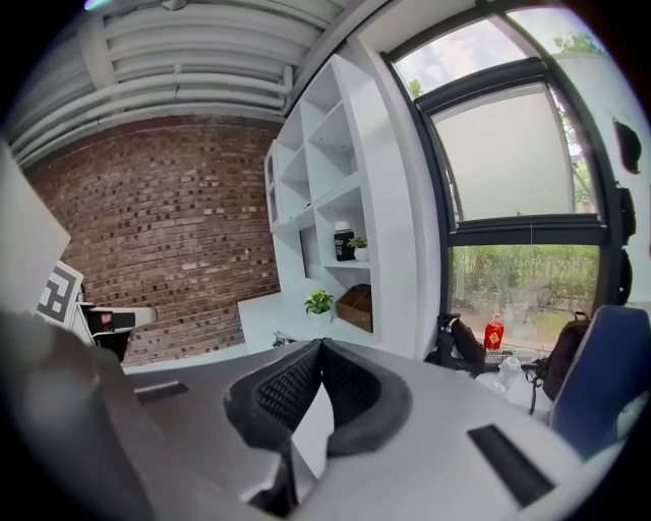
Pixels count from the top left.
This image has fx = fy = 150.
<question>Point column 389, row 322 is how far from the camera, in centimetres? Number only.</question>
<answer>44.0</answer>
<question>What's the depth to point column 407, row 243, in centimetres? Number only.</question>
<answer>49.0</answer>
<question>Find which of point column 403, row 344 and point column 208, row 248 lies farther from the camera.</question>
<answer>point column 208, row 248</answer>
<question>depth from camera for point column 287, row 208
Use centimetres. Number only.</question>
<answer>96.8</answer>
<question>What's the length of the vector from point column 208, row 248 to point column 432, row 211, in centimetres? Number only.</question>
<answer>149.9</answer>
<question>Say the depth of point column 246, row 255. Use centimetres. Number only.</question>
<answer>119.4</answer>
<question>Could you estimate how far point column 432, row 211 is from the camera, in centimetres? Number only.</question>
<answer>65.7</answer>
